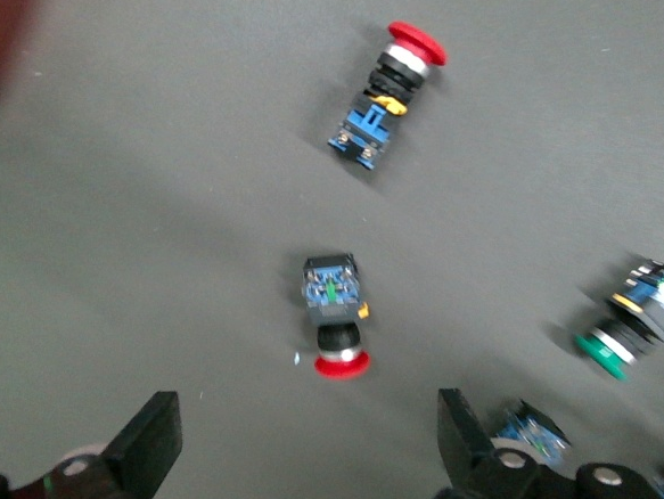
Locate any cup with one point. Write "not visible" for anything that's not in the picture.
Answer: not visible
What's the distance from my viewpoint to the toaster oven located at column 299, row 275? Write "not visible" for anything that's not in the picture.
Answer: not visible
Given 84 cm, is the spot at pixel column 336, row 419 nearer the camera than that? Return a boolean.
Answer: true
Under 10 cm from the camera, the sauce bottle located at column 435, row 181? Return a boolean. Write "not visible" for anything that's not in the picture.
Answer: not visible
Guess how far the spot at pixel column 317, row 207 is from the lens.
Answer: 29.8 cm
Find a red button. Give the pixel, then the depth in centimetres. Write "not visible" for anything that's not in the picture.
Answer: column 335, row 317, 28.9 cm
